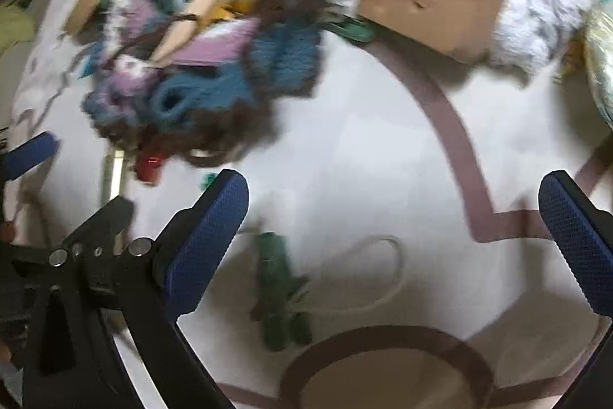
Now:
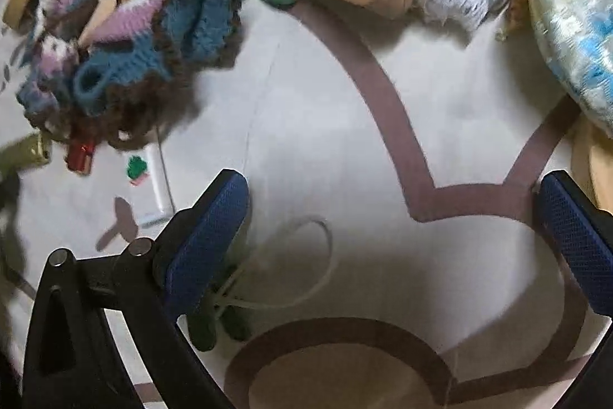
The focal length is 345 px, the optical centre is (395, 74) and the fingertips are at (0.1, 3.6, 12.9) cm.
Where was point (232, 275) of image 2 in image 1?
[305, 285]
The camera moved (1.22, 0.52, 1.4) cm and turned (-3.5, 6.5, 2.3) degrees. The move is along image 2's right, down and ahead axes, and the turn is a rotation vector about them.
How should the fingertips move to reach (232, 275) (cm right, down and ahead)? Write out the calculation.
Same point in image 1: (305, 285)
Lens distortion: too large to triangulate
Depth ≈ 10.5 cm
Right of the camera ≈ -6.3 cm
Down from the camera ≈ 7.7 cm
Offset = (right, down, depth) − fingertips = (-6.3, 7.7, 10.5) − (0.1, 3.6, 12.9) = (-6.4, 4.1, -2.4) cm
Between the fingers? no
